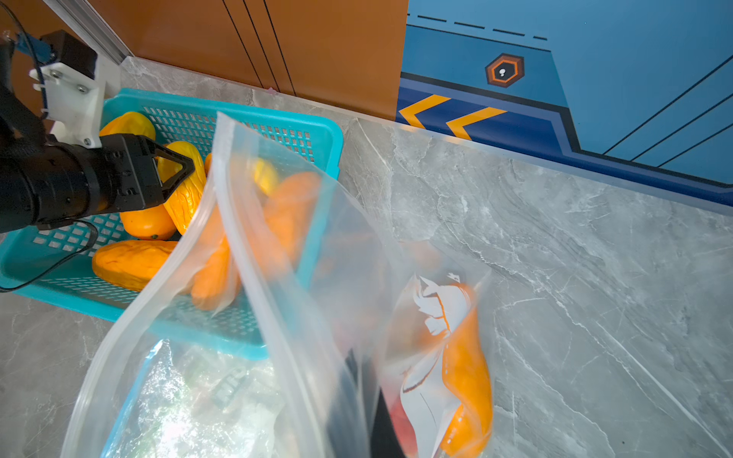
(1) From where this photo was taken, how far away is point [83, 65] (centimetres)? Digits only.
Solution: 22.3
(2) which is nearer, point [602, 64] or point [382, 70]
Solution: point [602, 64]
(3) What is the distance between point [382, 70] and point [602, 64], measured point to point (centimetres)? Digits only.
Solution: 26.6
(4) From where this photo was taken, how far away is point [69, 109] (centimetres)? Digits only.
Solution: 22.5
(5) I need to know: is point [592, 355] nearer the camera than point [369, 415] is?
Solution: no
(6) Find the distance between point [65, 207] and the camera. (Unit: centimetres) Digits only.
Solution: 20.0
